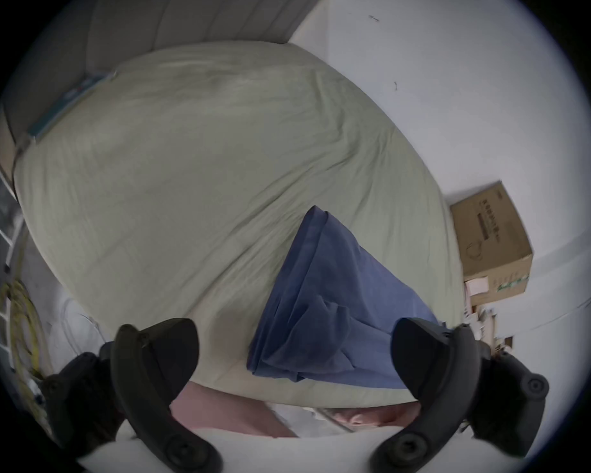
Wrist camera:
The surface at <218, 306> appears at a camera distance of 12.4 cm.
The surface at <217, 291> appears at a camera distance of 12.7 cm.
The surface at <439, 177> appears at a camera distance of 95.1 cm.
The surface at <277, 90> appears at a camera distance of 27.3 cm.
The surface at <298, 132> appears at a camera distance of 25.2 cm.
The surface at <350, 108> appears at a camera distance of 44.7 cm.
